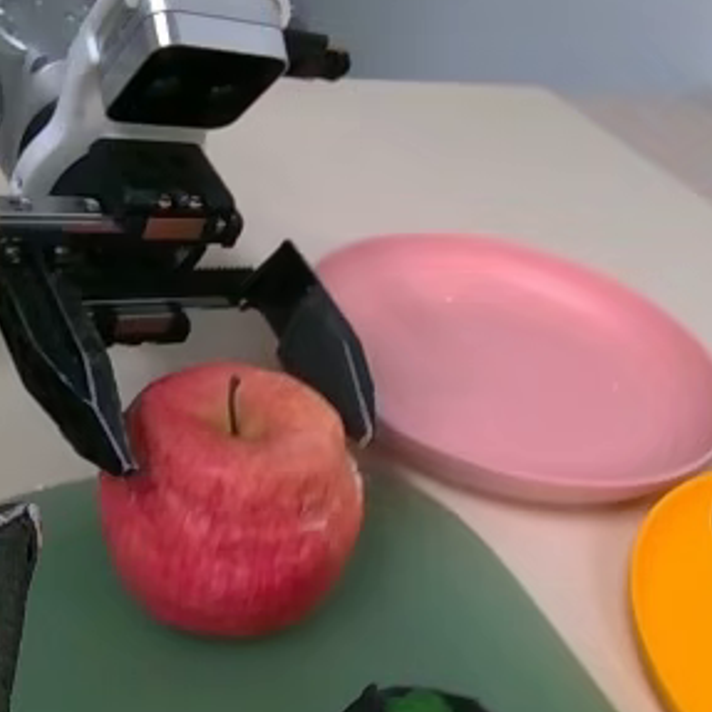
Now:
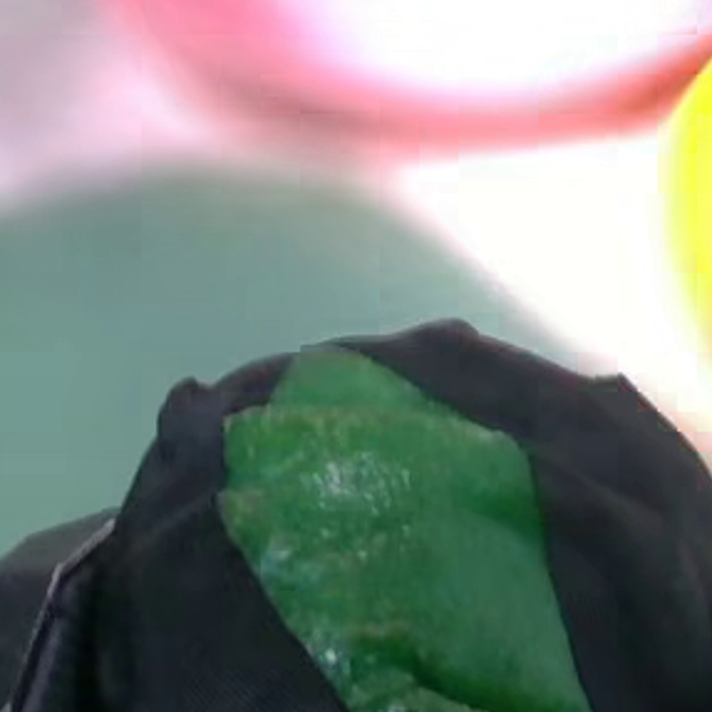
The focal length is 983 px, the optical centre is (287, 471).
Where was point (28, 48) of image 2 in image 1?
hidden
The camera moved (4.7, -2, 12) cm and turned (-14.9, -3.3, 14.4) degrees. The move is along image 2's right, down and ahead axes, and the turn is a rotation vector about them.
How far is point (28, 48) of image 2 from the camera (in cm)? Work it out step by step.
Same point in image 1: hidden, so can't triangulate
Depth ≈ 27.7 cm
